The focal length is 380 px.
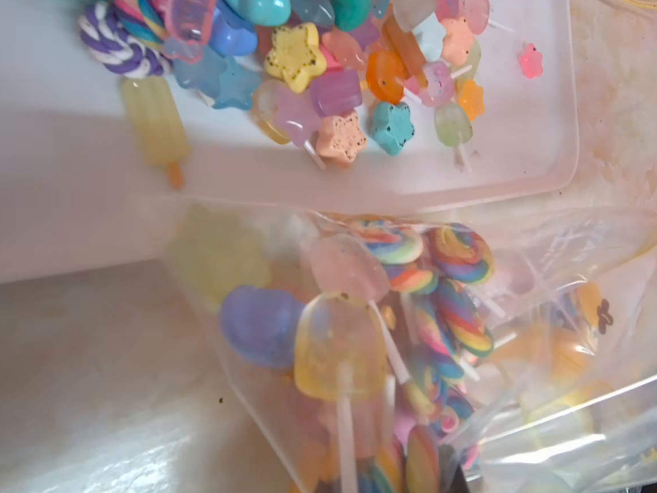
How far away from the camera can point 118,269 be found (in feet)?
0.45

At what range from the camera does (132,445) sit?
139 millimetres

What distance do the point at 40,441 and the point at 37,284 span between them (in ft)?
0.15

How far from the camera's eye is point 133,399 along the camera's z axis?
0.458ft

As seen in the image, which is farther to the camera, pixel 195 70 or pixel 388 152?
pixel 388 152

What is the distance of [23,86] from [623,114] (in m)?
0.44

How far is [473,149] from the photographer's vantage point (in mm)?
225

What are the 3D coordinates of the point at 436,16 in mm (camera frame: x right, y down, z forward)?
(57, -111, 193)

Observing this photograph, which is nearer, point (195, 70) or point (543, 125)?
point (195, 70)

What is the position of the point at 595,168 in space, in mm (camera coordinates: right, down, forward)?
(237, -65, 313)

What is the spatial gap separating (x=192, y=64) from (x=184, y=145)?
26 mm

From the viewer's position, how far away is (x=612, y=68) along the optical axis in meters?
0.33

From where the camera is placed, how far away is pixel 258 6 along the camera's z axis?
13.3 cm

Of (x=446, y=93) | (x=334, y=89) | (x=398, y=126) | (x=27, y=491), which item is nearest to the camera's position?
(x=27, y=491)

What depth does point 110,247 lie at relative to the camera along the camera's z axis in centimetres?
13.4

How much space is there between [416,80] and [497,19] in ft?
0.32

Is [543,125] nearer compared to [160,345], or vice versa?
[160,345]

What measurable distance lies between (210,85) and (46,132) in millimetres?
50

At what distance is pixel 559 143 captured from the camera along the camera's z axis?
272 millimetres

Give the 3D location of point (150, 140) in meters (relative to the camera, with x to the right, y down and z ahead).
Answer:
(-0.059, -0.034, 0.139)

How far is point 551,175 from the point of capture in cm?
26.6

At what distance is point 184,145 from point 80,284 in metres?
0.05

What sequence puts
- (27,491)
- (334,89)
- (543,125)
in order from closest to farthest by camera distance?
(27,491) → (334,89) → (543,125)
